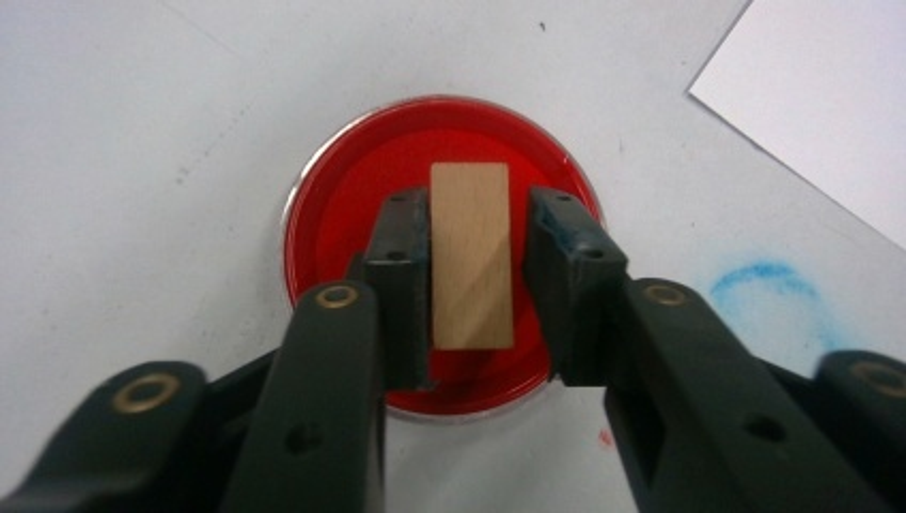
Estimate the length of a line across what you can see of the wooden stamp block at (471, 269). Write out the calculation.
True size ≈ 3.3 cm
Opposite edges: (470, 162), (473, 348)
Size in the image = √((473 − 470)² + (348 − 162)²) = 186 px
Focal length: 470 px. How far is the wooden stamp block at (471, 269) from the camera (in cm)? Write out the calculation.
Distance from the camera = focal length × true size / size in the image = 470 × 3.3 / 186 = 8.3 cm
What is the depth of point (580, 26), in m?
0.138
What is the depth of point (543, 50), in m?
0.136
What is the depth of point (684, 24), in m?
0.140
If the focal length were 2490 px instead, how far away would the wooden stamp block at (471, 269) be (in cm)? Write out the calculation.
Distance from the camera = focal length × true size / size in the image = 2490 × 3.3 / 186 = 44.2 cm
